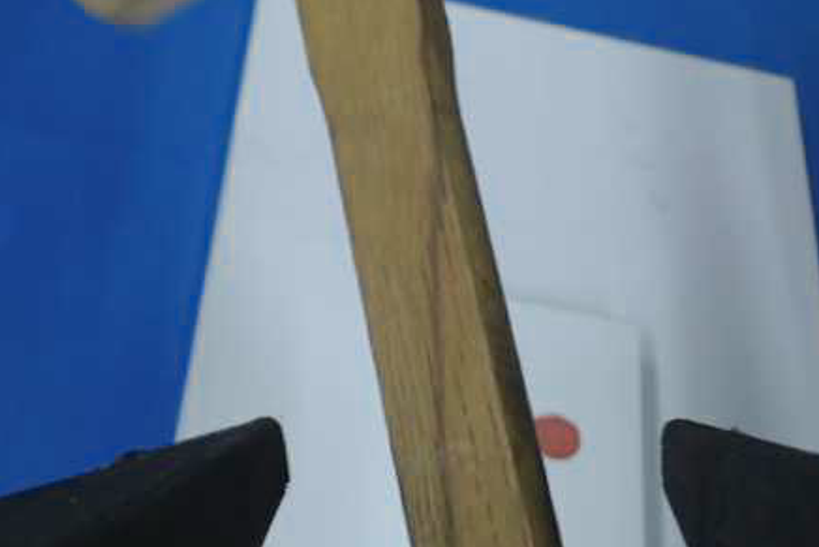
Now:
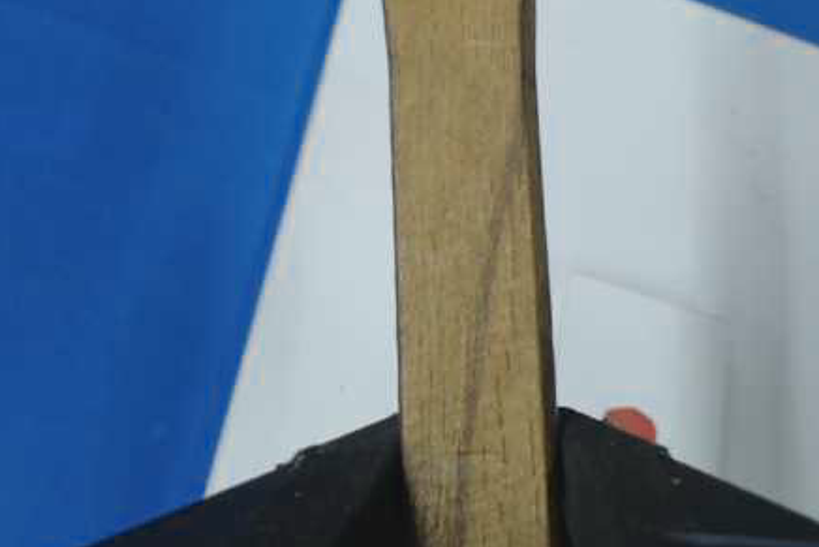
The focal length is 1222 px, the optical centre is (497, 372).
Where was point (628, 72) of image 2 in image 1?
[527, 102]
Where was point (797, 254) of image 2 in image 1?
[703, 256]
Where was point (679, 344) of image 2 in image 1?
[596, 352]
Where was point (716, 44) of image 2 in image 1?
[609, 67]
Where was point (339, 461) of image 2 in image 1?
on the gripper
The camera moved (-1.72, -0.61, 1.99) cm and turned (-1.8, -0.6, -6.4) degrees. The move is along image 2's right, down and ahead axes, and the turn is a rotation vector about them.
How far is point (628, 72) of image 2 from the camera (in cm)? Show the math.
Match in image 1: (527, 102)
Lens distortion: small
Without the rotation = (527, 102) rotated by (1.8, 0.6, 6.4) degrees = (572, 67)
Shift in x = 572 − 628 = -56 px
Pixels from centre = 572 − 497 = 75 px
Depth = (focal length × move right − pixels from centre × move ahead) / shift = (1222 × (-1.72) − 75 × 1.99) / (-56) = (-2101.84 − 149.25) / (-56) = -2251.09 / (-56) = 40.2 cm
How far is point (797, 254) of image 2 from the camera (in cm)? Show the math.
Match in image 1: (703, 256)
Lens distortion: small
Without the rotation = (703, 256) rotated by (1.8, 0.6, 6.4) degrees = (731, 242)
Shift in x = 731 − 797 = -66 px
Pixels from centre = 731 − 497 = 234 px
Depth = (focal length × move right − pixels from centre × move ahead) / shift = (1222 × (-1.72) − 234 × 1.99) / (-66) = (-2101.84 − 465.66) / (-66) = -2567.5 / (-66) = 38.9 cm
